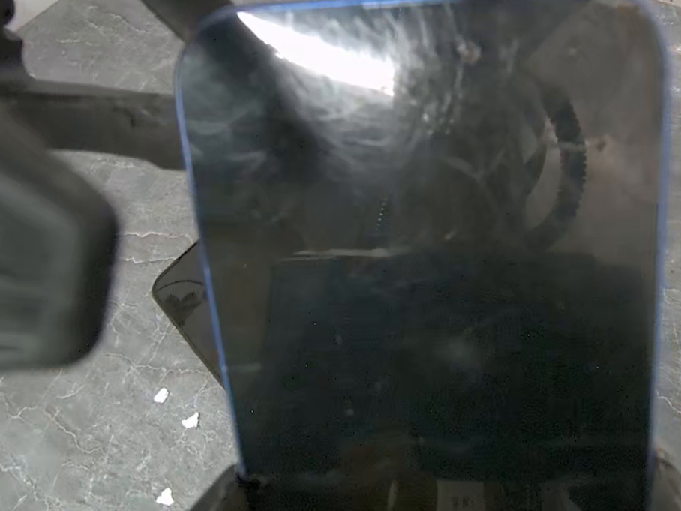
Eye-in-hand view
Operator: Kindly provide the distance between the spot at pixel 529,4 and the spot at pixel 78,434. I need it in cm. Answer in JSON.
Robot: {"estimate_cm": 40}
Operator: quick q: the spot at pixel 311,76 farther from cam than the spot at pixel 78,434? Answer in JSON.
Robot: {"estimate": false}
Operator: Say the depth of the spot at pixel 274,88. I need it in cm. Answer in JSON.
Robot: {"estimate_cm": 8}
Operator: So is the spot at pixel 526,361 further from the camera than 4cm, would you say? Answer in JSON.
Robot: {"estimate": true}
Operator: how far away is the spot at pixel 526,493 from the camera in this shot
I need it in cm. Answer in JSON.
Robot: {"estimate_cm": 9}
